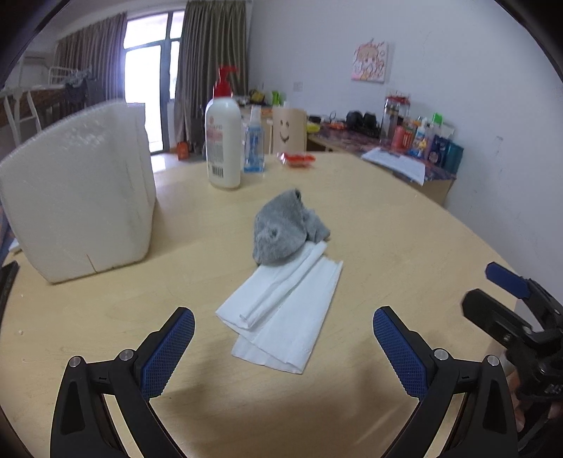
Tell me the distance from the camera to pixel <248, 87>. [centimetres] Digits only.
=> 268.7
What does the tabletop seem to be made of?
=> It seems to be made of pale wood or a wood-look laminate.
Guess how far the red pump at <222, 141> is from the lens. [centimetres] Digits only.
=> 27.8
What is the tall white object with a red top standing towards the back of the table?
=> It is a white pump bottle with a red pump top.
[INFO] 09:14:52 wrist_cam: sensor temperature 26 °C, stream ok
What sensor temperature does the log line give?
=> 26 °C
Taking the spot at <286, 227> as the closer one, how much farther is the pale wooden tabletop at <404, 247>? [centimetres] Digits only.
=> 4.1
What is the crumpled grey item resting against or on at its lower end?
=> The folded white cloth-like item
